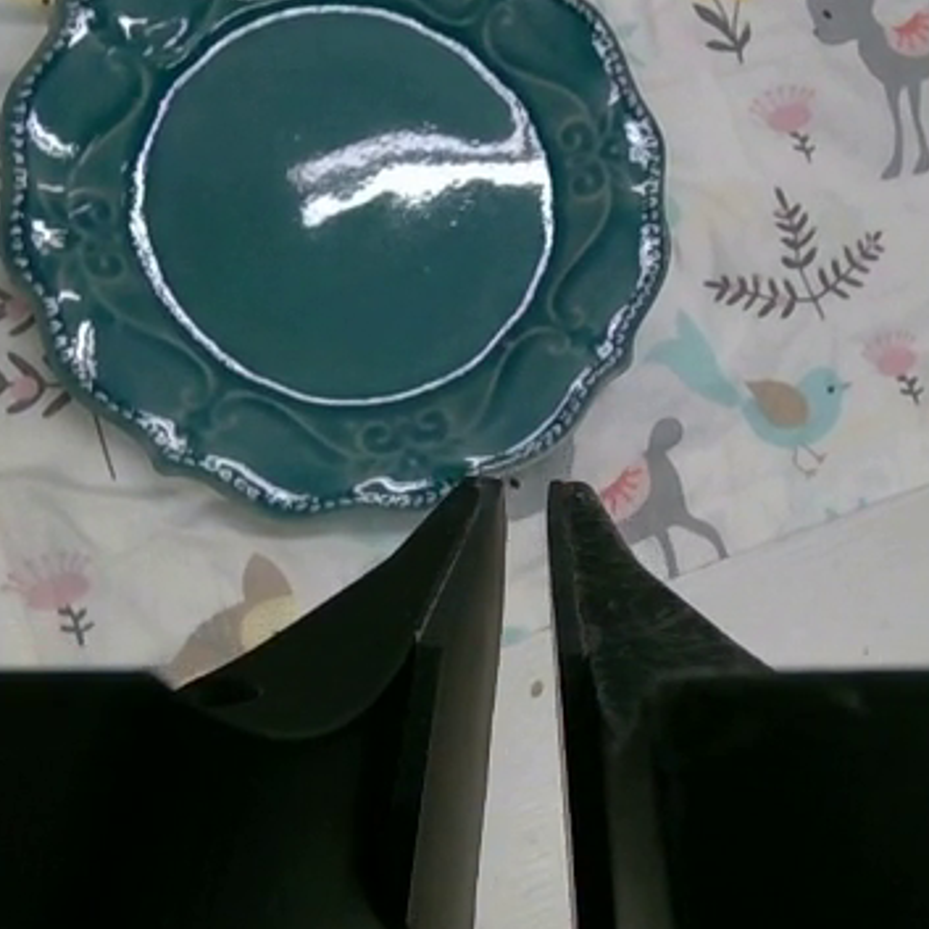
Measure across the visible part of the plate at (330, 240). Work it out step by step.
Actual size: about 20.1 cm
Opposite edges: (46, 325), (623, 60)
Size in pixels = sqrt((623 - 46)^2 + (325 - 60)^2) = 635 px
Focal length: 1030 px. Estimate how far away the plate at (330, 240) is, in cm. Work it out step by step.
Distance from the camera = focal length * actual size / size in pixels = 1030 * 20.1 / 635 = 32.6 cm
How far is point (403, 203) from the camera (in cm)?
34.1
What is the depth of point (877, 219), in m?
0.39
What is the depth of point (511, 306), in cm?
34.5
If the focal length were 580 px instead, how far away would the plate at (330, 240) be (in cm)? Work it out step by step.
Distance from the camera = focal length * actual size / size in pixels = 580 * 20.1 / 635 = 18.4 cm
